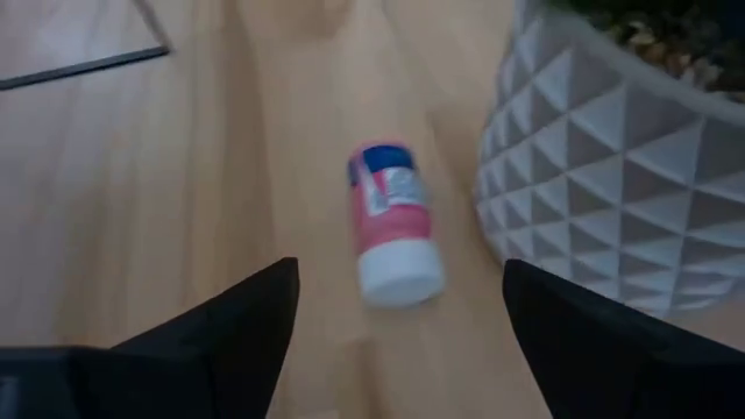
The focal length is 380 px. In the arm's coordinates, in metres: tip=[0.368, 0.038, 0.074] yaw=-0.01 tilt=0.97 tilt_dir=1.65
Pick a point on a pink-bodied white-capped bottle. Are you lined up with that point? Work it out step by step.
Pink-bodied white-capped bottle: pixel (402, 272)
Spot straight below the gripper: (419, 355)
Error right in the image ≈ -0.004 m
Error up in the image ≈ 0.024 m
Image right, in the arm's axes = (cos(yaw), sin(yaw)) = (cos(-0.01), sin(-0.01)) = (1.000, -0.010)
Image up, in the arm's axes = (-sin(yaw), cos(yaw)) = (0.010, 1.000)
Move = error right * image right + error up * image up = -0.004 * (1.000, -0.010) + 0.024 * (0.010, 1.000) = (-0.004, 0.024) m
New position = tip + move = (0.368, 0.038) + (-0.004, 0.024) = (0.364, 0.062) m
Distance to move = sqrt((-0.004)^2 + 0.024^2) = 0.024 m
Lined up (within 0.02 m)? 0.024 >= 0.02, so no
